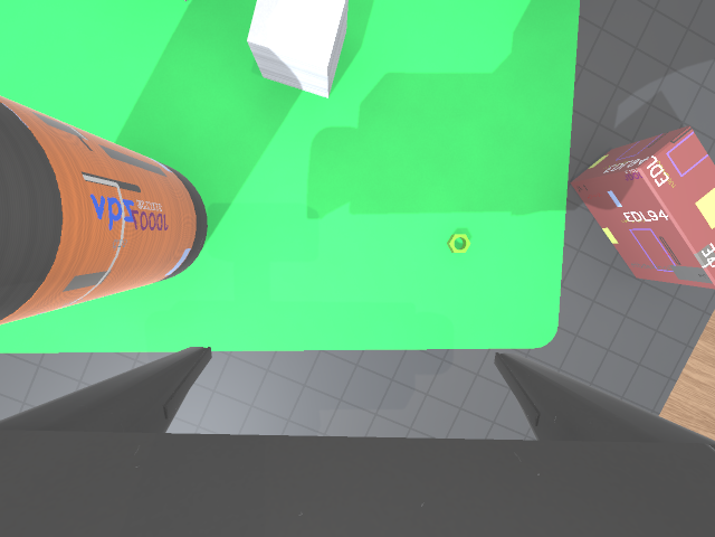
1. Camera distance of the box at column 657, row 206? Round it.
Roughly 0.15 metres.
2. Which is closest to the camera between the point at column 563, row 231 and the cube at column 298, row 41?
Should be the cube at column 298, row 41.
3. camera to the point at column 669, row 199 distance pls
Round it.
It's 0.15 metres away.
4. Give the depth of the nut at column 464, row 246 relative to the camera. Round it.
The depth is 0.18 metres.
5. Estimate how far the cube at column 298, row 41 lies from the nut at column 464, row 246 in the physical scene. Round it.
0.12 metres
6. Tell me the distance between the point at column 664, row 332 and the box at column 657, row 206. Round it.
Around 0.09 metres.
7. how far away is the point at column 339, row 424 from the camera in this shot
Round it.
About 0.19 metres from the camera.
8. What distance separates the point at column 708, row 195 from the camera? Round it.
About 0.15 metres.
